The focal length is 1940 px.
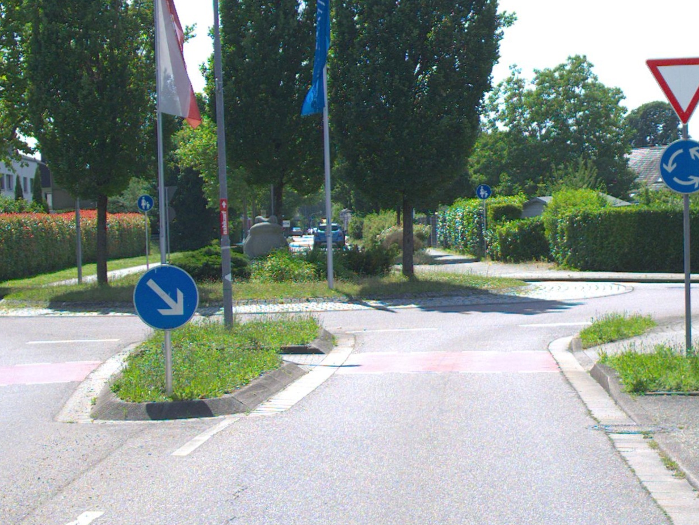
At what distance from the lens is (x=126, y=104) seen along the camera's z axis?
43.0 meters

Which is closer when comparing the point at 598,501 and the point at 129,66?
the point at 598,501

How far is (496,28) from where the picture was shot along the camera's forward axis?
42353 mm

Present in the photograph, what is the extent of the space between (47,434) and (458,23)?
27.3 metres

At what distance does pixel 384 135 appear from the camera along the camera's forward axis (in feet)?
138

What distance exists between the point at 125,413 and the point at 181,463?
4.13m

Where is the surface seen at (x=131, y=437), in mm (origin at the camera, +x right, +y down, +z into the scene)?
(-1700, 1355, 15213)

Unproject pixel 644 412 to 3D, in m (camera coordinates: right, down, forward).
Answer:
(2.66, 1.34, 17.47)

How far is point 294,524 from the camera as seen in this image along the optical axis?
418 inches

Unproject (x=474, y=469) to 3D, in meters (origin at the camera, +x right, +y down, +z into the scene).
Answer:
(0.84, 1.39, 13.16)

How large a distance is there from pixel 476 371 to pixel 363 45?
21.0m

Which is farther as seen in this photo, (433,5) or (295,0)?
(295,0)

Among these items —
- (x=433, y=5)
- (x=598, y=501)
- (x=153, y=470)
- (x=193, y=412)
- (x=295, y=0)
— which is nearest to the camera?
(x=598, y=501)

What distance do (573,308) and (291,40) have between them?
15.1 m

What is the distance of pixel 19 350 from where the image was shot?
29.6 metres

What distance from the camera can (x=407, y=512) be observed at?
11.0 m

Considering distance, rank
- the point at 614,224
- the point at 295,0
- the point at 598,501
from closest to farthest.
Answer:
1. the point at 598,501
2. the point at 295,0
3. the point at 614,224

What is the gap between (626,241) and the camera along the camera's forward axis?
61.1 metres

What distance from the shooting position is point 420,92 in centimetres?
4204

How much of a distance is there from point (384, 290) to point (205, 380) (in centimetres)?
2241

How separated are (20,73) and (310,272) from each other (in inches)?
568

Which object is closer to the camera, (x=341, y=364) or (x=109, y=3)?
(x=341, y=364)

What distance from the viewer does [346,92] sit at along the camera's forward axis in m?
42.5
